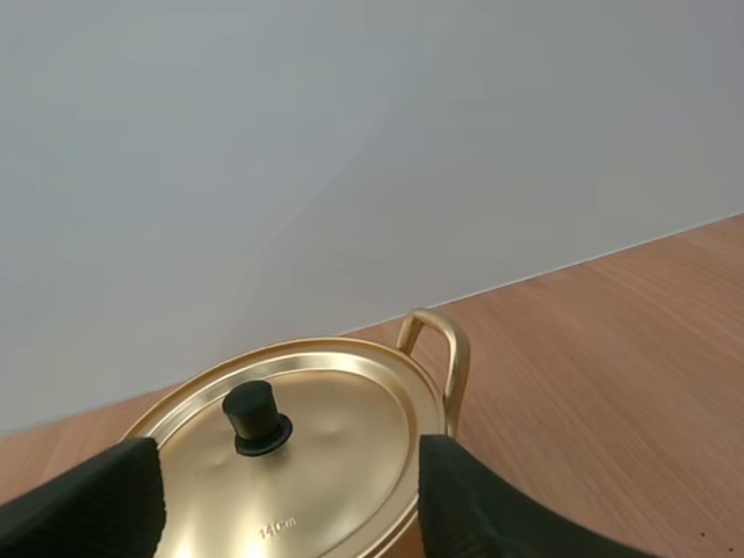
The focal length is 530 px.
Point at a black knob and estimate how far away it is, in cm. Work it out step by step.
Location: (255, 416)
Opposite edges: (246, 382), (269, 451)
Span in the image = sqrt((269 - 246)^2 + (451 - 382)^2) = 73 px
Actual span: about 3.2 cm
Distance = focal length * actual span / span in the image = 530 * 3.2 / 73 = 23.2 cm
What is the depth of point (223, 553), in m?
0.20
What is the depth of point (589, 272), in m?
0.43
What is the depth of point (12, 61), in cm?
32.3
